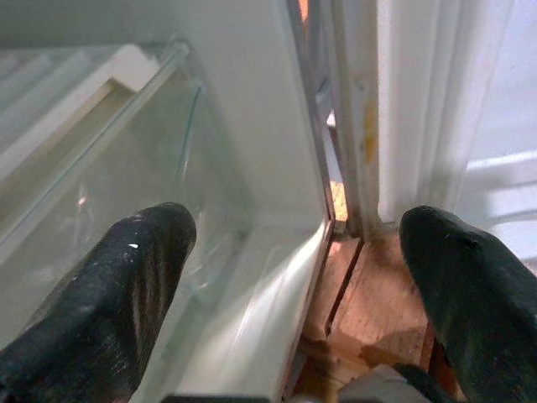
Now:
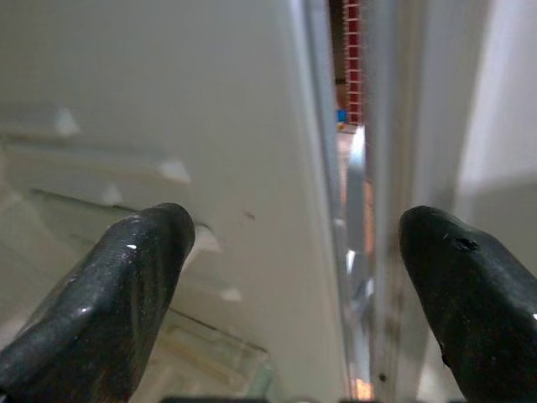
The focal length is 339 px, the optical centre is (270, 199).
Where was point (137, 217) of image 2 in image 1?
on the gripper
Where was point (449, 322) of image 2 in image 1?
on the gripper
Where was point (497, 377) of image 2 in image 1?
on the gripper
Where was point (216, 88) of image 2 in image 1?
out of view
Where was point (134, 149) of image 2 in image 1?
out of view
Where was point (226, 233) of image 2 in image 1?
out of view
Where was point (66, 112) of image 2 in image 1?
out of view
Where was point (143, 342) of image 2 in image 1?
on the gripper
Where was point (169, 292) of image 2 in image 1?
on the gripper
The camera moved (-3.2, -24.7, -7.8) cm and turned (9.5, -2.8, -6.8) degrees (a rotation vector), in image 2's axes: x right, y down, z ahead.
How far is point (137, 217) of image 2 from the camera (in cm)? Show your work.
Same point in image 1: it moves with the camera, so can't triangulate
Depth by eye ≈ 7.7 cm
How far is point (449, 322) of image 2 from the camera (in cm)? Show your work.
Same point in image 1: it moves with the camera, so can't triangulate
Depth by eye ≈ 7.5 cm
